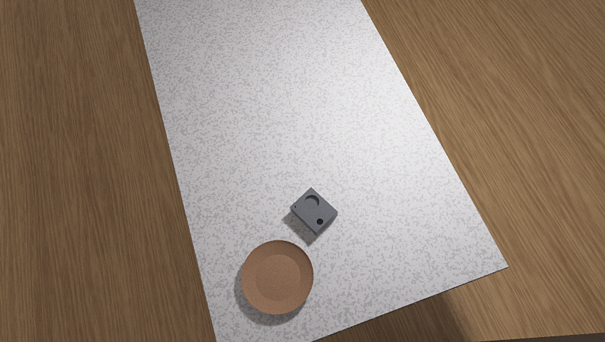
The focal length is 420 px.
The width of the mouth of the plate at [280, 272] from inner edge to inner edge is 19.6 centimetres.
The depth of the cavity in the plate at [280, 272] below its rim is 1.9 centimetres.
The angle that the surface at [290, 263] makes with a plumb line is 90 deg.
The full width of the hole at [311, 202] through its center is 4.3 centimetres.
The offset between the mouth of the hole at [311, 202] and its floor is 1.0 centimetres.
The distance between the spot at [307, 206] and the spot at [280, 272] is 19.6 centimetres.
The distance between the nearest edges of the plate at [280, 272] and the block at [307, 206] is 5.7 centimetres.
